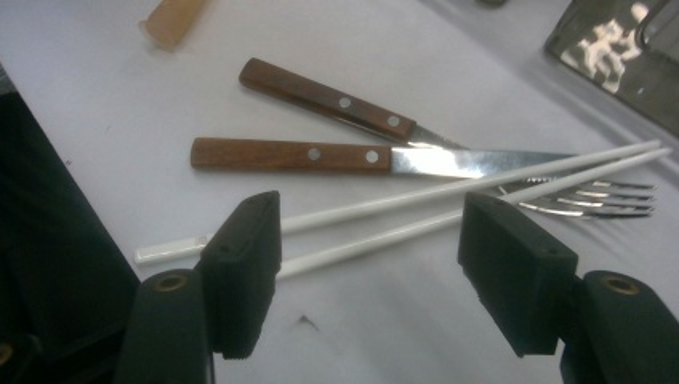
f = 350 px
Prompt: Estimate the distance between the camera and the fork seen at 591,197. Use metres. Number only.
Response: 0.163

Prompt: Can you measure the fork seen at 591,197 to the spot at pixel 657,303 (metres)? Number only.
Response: 0.122

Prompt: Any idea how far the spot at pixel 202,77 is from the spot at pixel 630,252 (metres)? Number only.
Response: 0.233

